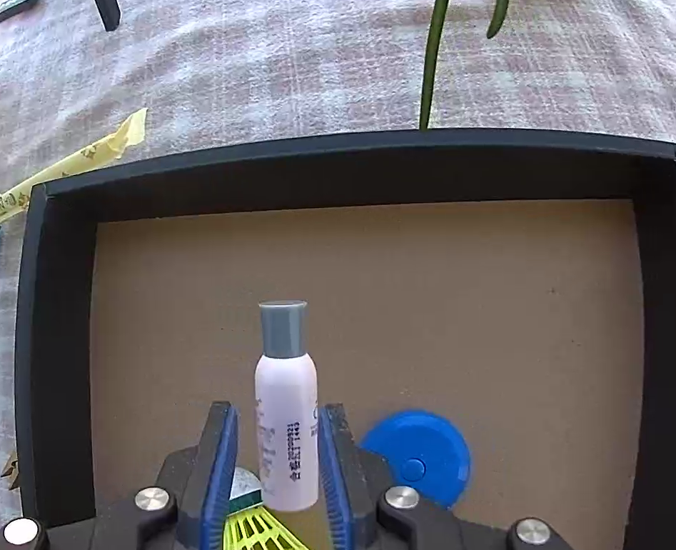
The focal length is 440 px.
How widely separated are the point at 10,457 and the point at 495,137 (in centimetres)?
31.9

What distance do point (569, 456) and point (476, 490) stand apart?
4.8 centimetres

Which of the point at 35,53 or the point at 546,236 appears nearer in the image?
the point at 546,236

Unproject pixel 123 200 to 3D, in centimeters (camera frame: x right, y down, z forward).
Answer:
(-10.5, -3.8, 19.7)

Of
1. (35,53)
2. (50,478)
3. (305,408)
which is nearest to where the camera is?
(305,408)

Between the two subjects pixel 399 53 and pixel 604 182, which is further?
pixel 399 53

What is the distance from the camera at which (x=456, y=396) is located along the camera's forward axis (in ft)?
0.613

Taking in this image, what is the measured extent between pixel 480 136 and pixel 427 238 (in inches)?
2.24

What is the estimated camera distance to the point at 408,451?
171mm

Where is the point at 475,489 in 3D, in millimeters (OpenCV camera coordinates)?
(66, 96, 177)

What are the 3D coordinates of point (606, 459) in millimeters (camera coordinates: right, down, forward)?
(134, 85, 171)

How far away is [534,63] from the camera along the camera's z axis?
214 mm

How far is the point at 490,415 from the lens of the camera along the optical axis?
7.23 inches

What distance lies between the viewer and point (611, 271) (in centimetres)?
18.8

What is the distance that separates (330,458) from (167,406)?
0.136 metres

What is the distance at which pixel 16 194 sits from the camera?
21.1cm

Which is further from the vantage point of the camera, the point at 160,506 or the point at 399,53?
the point at 399,53

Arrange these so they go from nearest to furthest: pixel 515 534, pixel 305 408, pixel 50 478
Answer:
1. pixel 515 534
2. pixel 305 408
3. pixel 50 478

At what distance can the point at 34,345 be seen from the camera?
170 mm

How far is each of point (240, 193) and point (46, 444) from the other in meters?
0.156

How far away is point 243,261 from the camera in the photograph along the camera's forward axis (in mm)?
210

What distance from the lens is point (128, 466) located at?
0.197 m
